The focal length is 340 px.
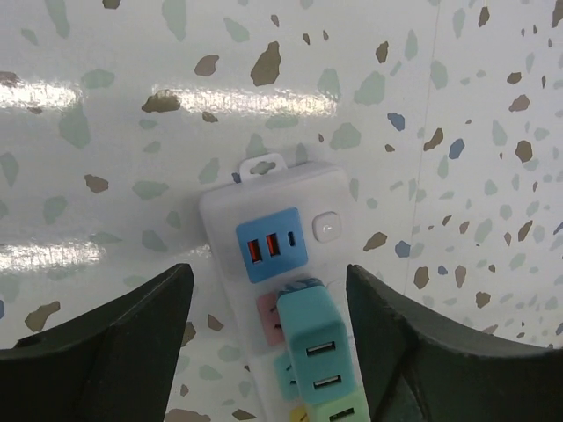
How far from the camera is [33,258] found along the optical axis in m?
0.168

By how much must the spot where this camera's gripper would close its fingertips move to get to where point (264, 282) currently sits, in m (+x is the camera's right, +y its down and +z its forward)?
(-0.004, 0.011, 0.028)

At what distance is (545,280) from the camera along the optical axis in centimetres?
32.0

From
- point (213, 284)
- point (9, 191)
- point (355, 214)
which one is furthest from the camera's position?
point (355, 214)

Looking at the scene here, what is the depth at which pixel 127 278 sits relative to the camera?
0.186m

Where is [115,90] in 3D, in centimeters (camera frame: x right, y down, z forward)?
(-8.2, -5.9, 16.3)

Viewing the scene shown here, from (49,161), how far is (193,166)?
0.066m

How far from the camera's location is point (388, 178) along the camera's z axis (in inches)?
9.03

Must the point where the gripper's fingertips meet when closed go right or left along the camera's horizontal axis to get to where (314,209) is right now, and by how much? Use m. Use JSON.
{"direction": "right", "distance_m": 0.022}

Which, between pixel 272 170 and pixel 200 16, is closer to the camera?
pixel 200 16

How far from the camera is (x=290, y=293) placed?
0.171 metres

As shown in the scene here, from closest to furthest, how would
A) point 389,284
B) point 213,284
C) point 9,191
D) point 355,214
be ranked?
point 9,191, point 213,284, point 355,214, point 389,284

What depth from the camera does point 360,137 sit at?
215 mm

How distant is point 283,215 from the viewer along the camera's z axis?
0.171 metres

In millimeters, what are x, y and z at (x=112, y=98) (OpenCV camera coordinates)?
(-84, -55, 163)

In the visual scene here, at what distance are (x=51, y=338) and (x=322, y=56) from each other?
0.182m

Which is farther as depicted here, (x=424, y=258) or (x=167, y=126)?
(x=424, y=258)

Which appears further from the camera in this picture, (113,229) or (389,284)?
(389,284)

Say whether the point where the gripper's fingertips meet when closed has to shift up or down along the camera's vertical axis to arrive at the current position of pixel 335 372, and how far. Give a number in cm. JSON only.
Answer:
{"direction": "down", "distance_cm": 4.8}

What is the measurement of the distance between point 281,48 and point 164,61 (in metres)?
0.061

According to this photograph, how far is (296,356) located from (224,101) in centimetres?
13.1

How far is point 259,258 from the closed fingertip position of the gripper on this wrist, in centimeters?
2.6

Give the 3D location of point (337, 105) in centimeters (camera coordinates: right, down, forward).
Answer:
(3.0, -6.5, 20.4)

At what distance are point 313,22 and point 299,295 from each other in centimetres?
14.7

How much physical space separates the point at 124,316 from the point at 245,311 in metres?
0.099

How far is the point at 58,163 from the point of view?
16.2 cm

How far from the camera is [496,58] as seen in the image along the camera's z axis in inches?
9.33
